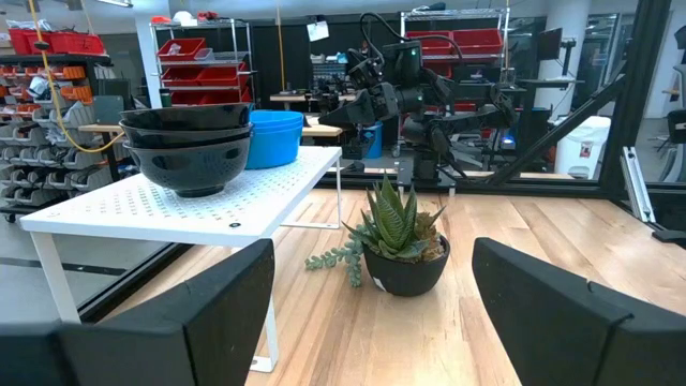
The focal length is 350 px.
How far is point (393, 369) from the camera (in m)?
0.314
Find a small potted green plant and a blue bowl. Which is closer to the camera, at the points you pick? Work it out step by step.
Small potted green plant: at (403, 247), depth ≈ 37.8 cm
Blue bowl: at (274, 145), depth ≈ 44.4 cm
Depths: 37.8 < 44.4
Answer: small potted green plant
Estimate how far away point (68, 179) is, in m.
2.709
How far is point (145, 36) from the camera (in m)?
4.543
